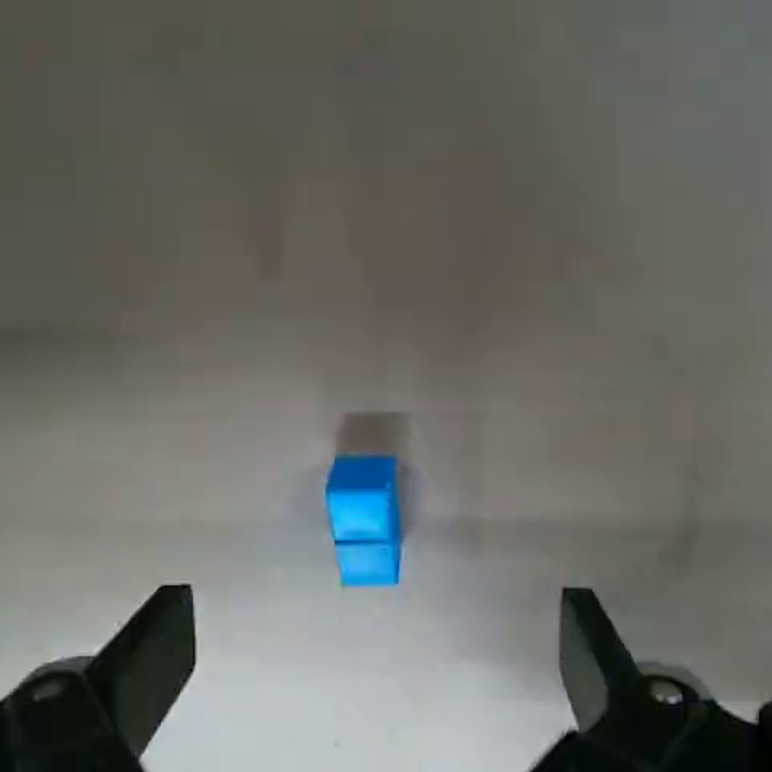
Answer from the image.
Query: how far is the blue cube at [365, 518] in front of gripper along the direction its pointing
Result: Approx. 3.4 cm
